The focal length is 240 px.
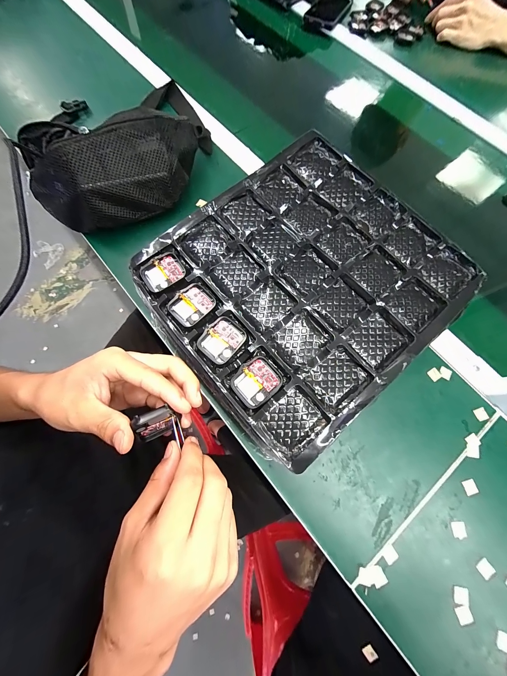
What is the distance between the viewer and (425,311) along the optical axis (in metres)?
0.243

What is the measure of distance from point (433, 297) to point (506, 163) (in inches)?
18.94

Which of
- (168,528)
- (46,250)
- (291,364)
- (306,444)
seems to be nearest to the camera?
(168,528)

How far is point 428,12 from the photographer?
591mm

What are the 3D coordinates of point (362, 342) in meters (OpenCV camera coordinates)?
(0.107, 0.004, 0.231)

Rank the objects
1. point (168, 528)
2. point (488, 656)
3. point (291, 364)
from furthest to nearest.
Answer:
point (488, 656) → point (291, 364) → point (168, 528)

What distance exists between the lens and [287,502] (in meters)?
0.296

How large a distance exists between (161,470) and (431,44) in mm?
1081

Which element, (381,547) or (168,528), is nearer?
(168,528)

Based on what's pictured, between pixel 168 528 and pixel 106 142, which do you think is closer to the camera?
pixel 168 528

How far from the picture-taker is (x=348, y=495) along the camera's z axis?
0.972 feet

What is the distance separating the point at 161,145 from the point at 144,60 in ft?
1.633

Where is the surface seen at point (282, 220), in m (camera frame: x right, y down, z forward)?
(0.034, -0.137, 0.274)

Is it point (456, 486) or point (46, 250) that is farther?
point (46, 250)

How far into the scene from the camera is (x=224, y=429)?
0.849m

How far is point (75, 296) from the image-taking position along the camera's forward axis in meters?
1.113

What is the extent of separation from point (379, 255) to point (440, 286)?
0.071 meters

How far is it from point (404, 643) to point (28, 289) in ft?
5.224

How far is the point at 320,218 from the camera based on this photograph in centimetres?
27.6

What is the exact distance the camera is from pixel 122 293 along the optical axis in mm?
1160

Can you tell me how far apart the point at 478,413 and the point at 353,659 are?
0.399m

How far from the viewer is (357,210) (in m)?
0.277

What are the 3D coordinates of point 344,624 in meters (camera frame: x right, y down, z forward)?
(0.140, 0.440, 0.361)
